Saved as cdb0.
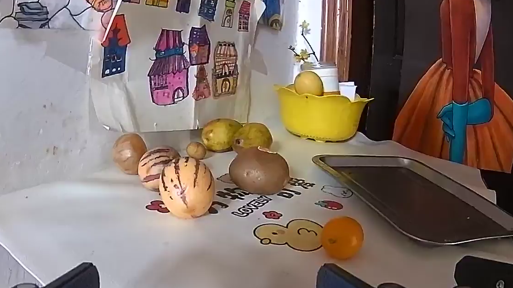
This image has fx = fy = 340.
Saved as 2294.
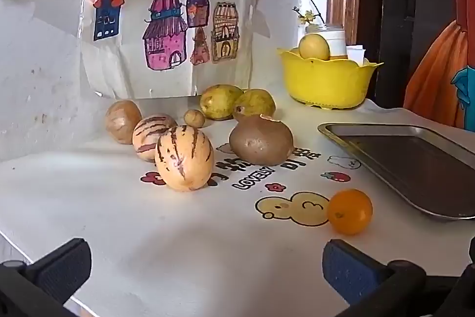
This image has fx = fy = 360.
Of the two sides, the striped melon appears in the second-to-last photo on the left.
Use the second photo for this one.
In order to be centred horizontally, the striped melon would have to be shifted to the right.
